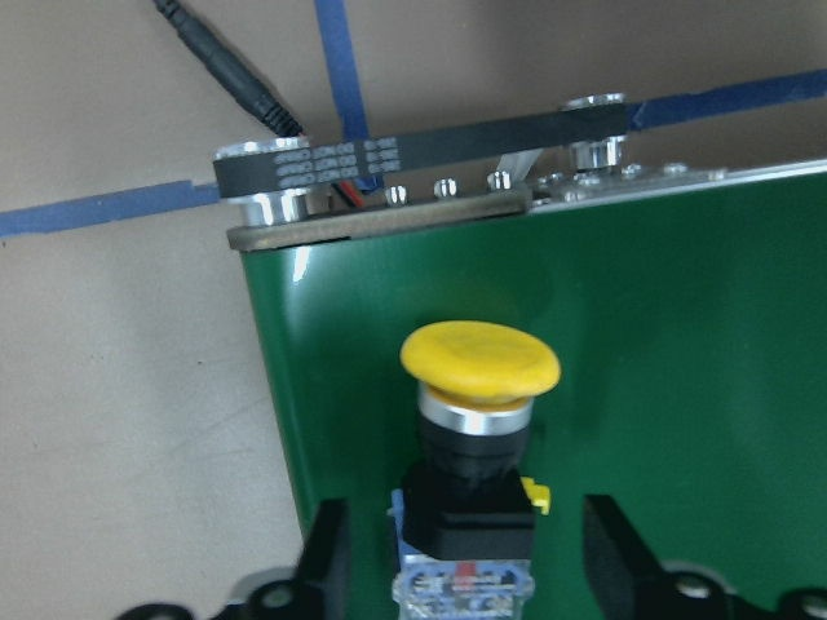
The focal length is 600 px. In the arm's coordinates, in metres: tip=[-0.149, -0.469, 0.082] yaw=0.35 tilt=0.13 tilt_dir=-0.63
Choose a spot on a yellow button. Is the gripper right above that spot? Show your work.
Yellow button: at (481, 362)
Where the gripper would land: (463, 527)
Offset right in the picture: about 0.004 m
Offset up in the picture: about 0.046 m
Picture right, in the arm's axes = (cos(yaw), sin(yaw)) = (cos(0.35), sin(0.35)) = (0.939, 0.343)
Picture up, in the arm's axes = (-sin(yaw), cos(yaw)) = (-0.343, 0.939)
Move = offset right * picture right + offset up * picture up = 0.004 * (0.939, 0.343) + 0.046 * (-0.343, 0.939) = (-0.012, 0.045) m
Target = tip + move = (-0.149, -0.469) + (-0.012, 0.045) = (-0.161, -0.424) m
Distance to move = sqrt((-0.012)^2 + 0.045^2) = 0.047 m
Lined up (within 0.02 m)? 0.047 >= 0.02, so no
